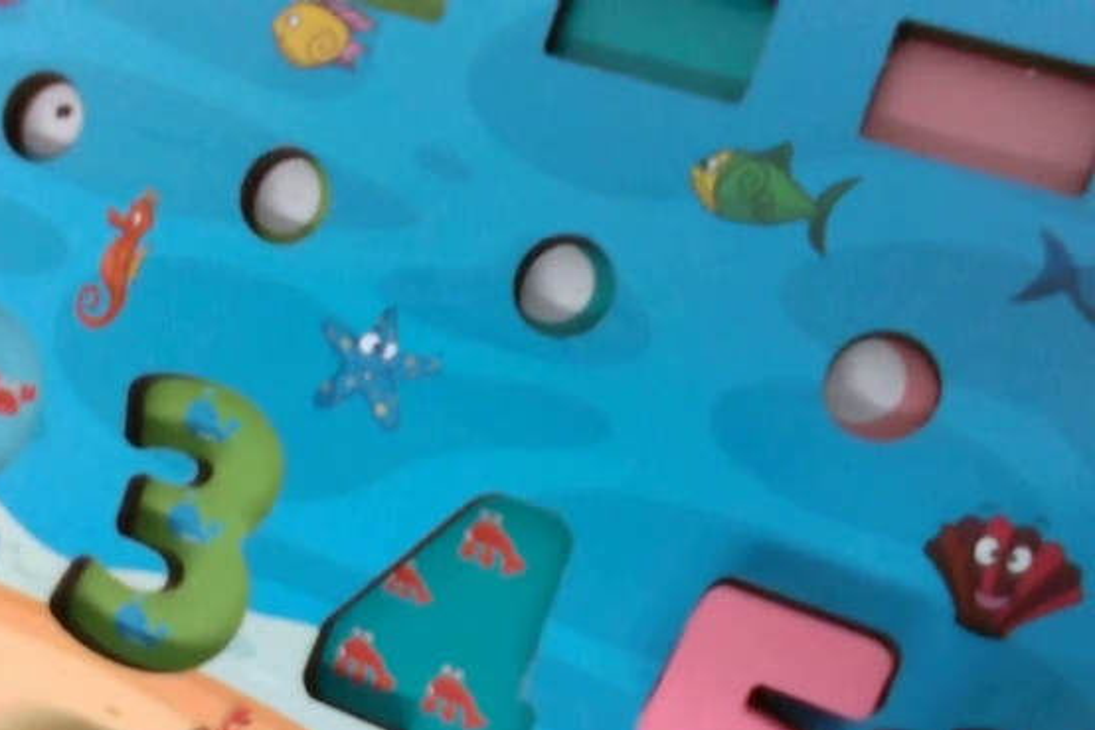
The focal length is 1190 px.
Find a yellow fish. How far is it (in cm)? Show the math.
Position in the image: (319, 38)
Edges: (275, 31), (354, 34)
Size in the image = √((354 - 275)² + (34 - 31)²) = 79 px
Actual size ≈ 1.1 cm
Distance from the camera = focal length · actual size / size in the image = 1190 · 1.1 / 79 = 16.6 cm
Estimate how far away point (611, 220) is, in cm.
14.9
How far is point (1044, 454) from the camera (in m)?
0.136
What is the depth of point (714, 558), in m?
0.145
